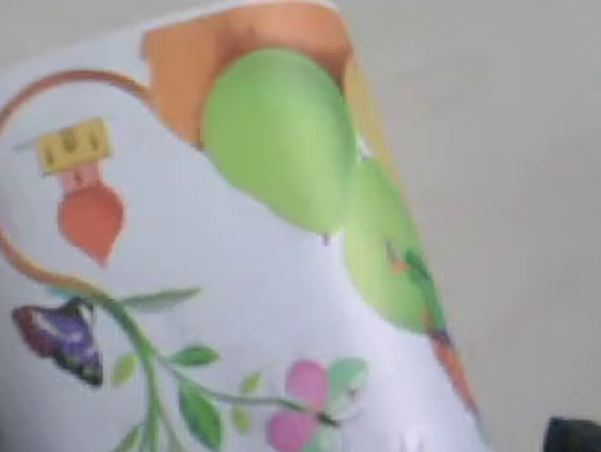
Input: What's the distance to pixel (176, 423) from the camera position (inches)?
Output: 3.5 in
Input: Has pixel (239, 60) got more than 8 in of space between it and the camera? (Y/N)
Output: N
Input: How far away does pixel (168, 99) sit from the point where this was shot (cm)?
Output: 9.3 cm
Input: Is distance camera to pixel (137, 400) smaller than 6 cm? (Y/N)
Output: N
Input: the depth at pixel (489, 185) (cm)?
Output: 17.8 cm
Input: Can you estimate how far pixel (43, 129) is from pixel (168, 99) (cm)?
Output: 1.3 cm
